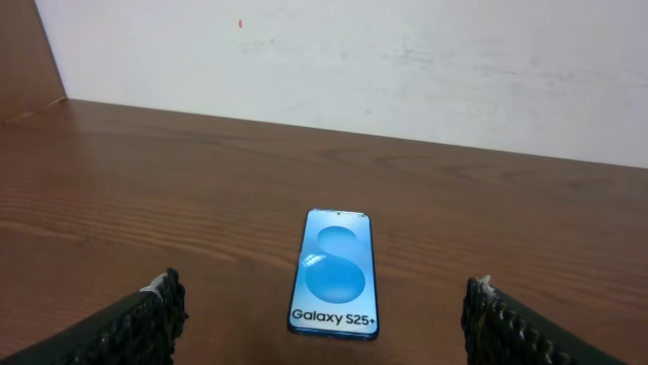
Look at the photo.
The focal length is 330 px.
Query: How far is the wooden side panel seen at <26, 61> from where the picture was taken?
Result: roughly 0.555 metres
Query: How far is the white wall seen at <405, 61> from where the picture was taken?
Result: roughly 0.545 metres
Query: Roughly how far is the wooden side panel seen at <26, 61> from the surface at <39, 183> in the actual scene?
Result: roughly 0.303 metres
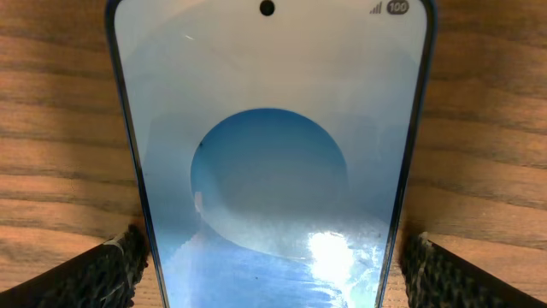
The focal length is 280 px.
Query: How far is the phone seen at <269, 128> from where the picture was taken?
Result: roughly 0.071 metres
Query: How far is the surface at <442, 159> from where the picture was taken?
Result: roughly 0.083 metres
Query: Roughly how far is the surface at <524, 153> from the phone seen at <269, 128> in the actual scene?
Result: roughly 0.077 metres
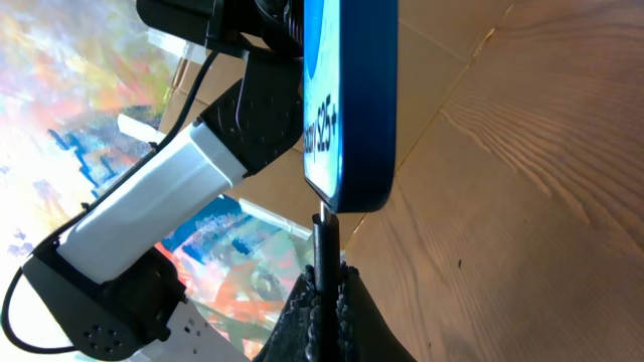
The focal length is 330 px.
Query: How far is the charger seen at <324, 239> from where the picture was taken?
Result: roughly 0.085 metres
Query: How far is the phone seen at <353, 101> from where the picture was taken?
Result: roughly 0.049 metres
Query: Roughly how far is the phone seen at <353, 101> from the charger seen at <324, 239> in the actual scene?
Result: roughly 0.045 metres
